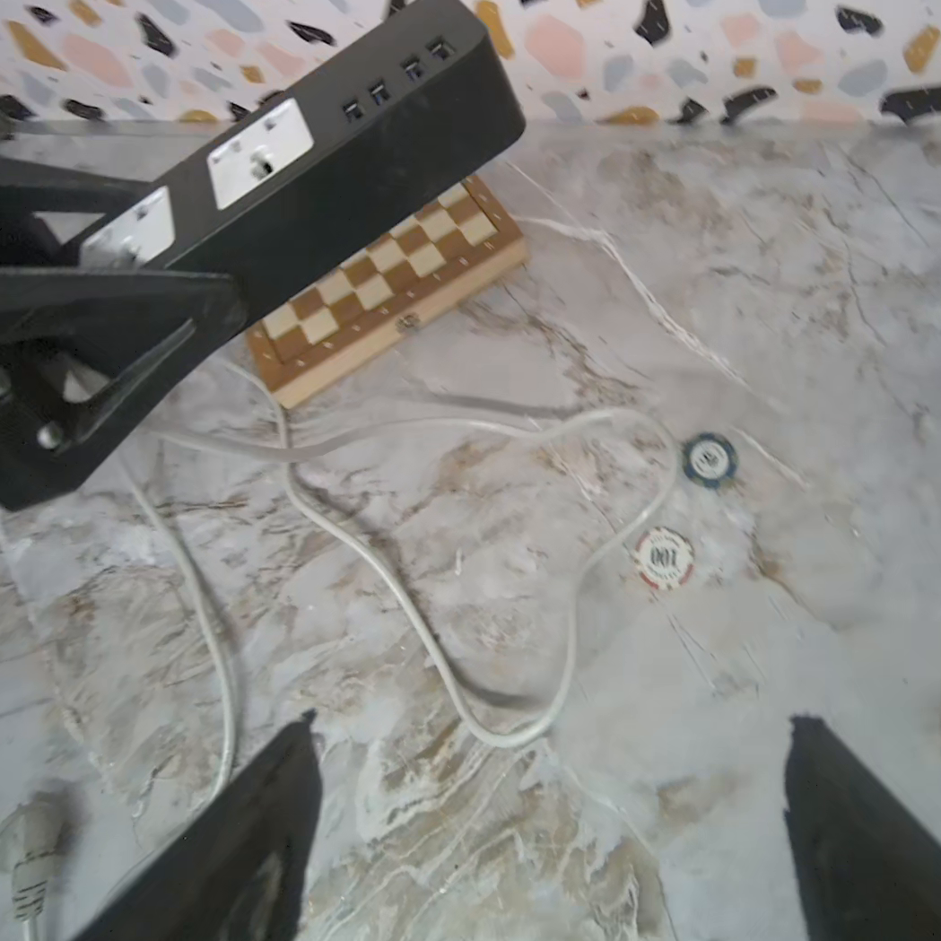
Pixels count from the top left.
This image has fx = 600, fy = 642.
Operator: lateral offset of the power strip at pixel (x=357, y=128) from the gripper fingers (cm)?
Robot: Estimate: 5.5 centimetres left.
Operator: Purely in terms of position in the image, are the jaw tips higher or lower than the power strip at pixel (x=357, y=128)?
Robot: In the image, the jaw tips appear lower than the power strip at pixel (x=357, y=128).
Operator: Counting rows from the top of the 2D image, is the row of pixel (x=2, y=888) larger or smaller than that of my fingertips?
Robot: The row number is larger for pixel (x=2, y=888).
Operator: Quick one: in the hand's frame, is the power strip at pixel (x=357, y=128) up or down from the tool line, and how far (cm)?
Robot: Offset is 7.8 centimetres up.
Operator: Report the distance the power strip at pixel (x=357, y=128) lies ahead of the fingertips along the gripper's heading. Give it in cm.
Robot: 11.6 centimetres from the fingertips.
